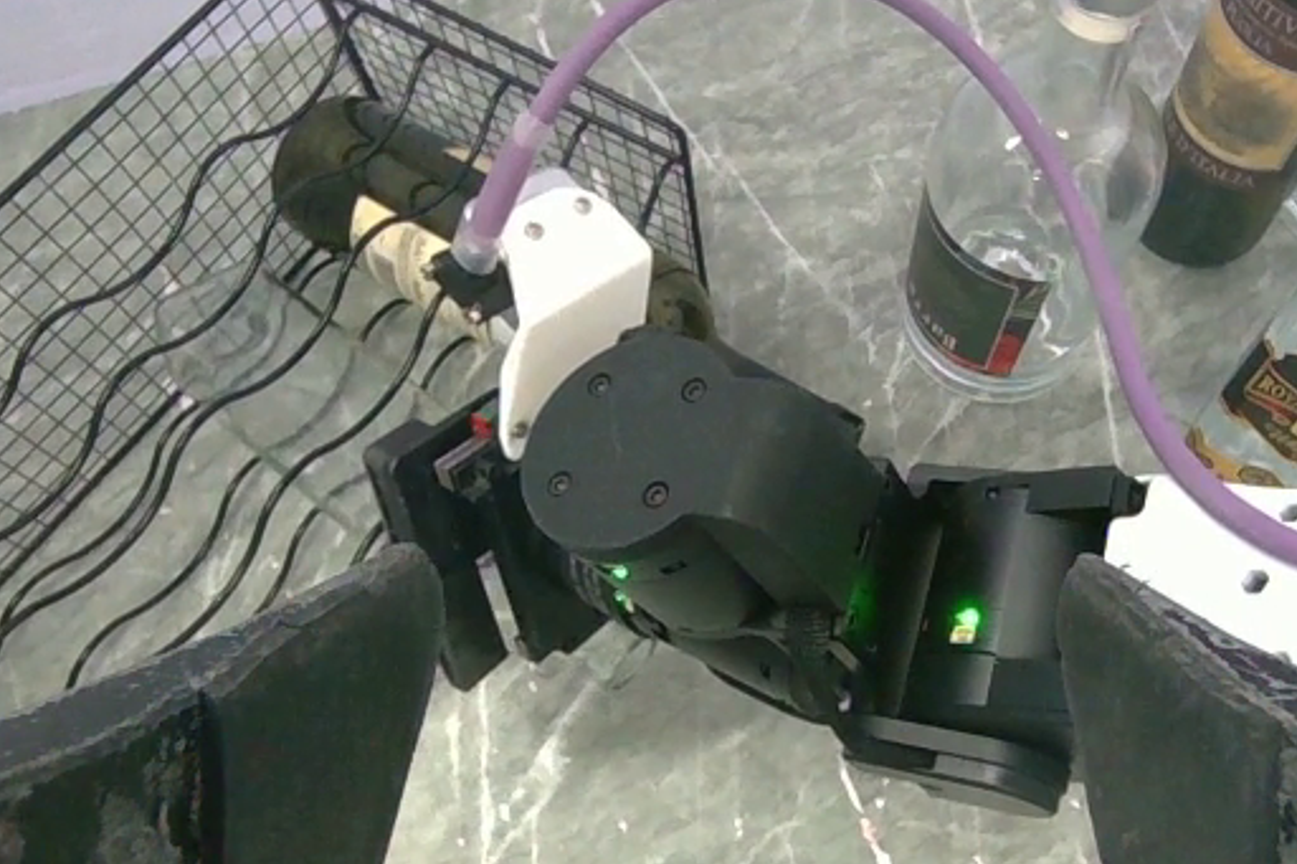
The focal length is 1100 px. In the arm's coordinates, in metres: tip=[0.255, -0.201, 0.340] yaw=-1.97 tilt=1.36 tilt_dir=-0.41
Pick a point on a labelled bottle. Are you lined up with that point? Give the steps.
Labelled bottle: pixel (994, 295)
Spot straight below the gripper: (736, 845)
Gap right in the picture ≈ 0.099 m
Gap up in the picture ≈ 0.201 m
Picture right, in the arm's axes = (cos(yaw), sin(yaw)) = (cos(-1.97), sin(-1.97)) = (-0.389, -0.921)
Picture up, in the arm's axes = (-sin(yaw), cos(yaw)) = (0.921, -0.389)
Move = gap right * picture right + gap up * picture up = 0.099 * (-0.389, -0.921) + 0.201 * (0.921, -0.389) = (0.147, -0.169) m
Target = tip + move = (0.255, -0.201) + (0.147, -0.169) = (0.402, -0.370) m
Distance to move = sqrt(0.147^2 + (-0.169)^2) = 0.224 m
Lined up (within 0.02 m)? 0.224 >= 0.02, so no
